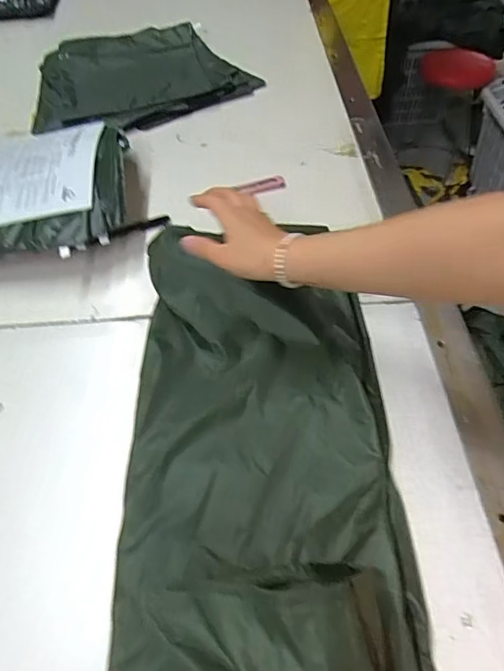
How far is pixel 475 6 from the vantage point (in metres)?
1.97

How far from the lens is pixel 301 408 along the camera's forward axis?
48.3cm

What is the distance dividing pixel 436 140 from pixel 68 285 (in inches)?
80.41

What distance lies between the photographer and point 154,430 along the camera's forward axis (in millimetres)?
473

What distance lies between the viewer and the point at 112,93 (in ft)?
2.92

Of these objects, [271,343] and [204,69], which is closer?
[271,343]

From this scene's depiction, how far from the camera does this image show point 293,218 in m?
0.73

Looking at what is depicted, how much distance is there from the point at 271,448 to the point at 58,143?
1.746 ft

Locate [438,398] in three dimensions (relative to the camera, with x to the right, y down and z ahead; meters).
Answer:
(0.189, 0.064, 0.502)

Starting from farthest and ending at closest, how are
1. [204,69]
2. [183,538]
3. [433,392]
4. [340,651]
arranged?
[204,69]
[433,392]
[183,538]
[340,651]

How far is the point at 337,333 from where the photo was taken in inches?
20.22

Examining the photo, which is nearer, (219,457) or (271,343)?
(219,457)

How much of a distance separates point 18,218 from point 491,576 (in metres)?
0.62

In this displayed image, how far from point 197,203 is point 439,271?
0.27 metres

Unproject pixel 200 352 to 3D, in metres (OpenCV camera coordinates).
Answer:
(-0.055, 0.018, 0.527)

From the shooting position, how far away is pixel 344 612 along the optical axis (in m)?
0.29

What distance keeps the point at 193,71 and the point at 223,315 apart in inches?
23.58

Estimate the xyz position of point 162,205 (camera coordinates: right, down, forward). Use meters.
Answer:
(-0.125, -0.182, 0.696)

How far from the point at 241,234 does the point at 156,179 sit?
0.33 m

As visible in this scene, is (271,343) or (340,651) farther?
(271,343)

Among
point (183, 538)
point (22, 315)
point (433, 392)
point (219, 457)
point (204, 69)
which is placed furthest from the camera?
point (204, 69)

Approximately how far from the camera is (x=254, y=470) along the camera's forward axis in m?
0.45

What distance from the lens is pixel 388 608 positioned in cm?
35.2
